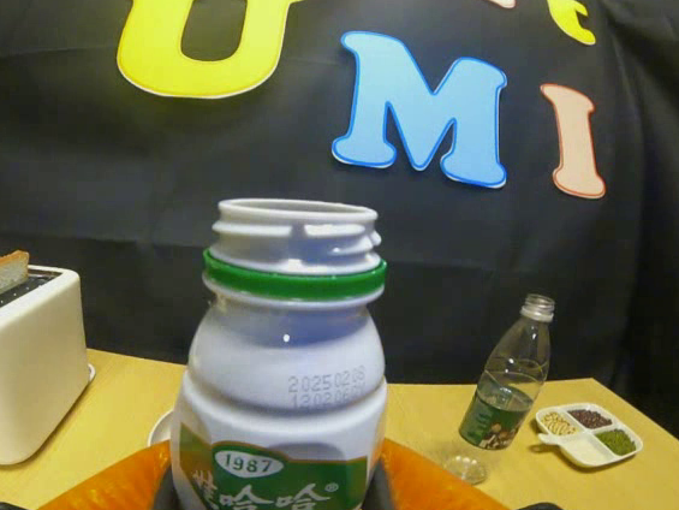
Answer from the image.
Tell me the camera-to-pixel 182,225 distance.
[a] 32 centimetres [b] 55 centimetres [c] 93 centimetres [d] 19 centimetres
[b]
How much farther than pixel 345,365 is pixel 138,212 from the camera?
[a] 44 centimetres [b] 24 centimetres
[a]
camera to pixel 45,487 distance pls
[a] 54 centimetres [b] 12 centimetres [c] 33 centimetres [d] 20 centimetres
[d]
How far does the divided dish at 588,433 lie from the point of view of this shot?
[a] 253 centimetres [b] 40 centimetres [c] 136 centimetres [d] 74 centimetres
[b]
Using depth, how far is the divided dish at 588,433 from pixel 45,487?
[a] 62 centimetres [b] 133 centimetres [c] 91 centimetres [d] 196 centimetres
[a]
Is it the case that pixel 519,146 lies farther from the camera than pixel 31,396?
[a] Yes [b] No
[a]
